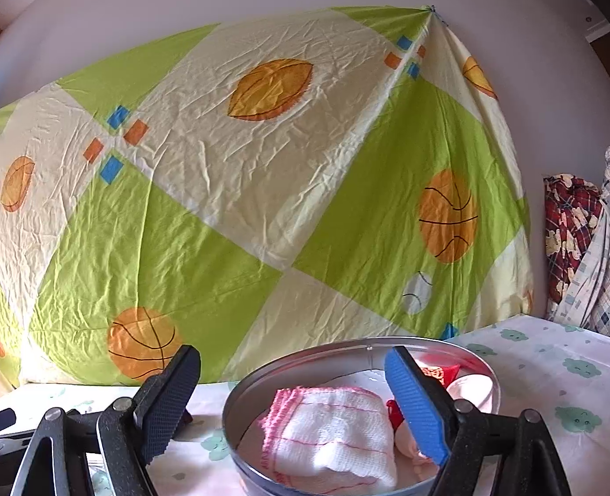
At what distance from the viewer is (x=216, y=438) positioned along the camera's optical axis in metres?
0.247

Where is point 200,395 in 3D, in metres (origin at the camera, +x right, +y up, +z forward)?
(-0.165, -0.230, 0.357)

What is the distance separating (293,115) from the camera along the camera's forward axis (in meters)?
0.387

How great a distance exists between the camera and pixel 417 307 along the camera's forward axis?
42.9 centimetres

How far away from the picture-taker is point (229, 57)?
376 mm

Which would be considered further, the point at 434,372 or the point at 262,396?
the point at 262,396

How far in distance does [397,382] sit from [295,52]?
0.504 meters

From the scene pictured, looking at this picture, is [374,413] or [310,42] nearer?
[374,413]

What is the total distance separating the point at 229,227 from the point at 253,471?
0.310 metres

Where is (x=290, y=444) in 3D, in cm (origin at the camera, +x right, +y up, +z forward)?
(-0.9, -14.7, 16.5)

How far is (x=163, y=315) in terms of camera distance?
36.0 cm

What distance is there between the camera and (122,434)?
0.157 feet

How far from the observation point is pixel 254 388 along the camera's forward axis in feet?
0.934

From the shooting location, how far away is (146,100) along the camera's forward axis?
1.167 ft

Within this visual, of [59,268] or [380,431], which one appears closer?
[380,431]

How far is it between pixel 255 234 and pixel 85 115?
417 millimetres

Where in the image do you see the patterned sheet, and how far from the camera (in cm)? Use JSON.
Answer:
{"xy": [244, 192], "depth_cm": 37.6}

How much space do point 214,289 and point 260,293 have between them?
7.0cm
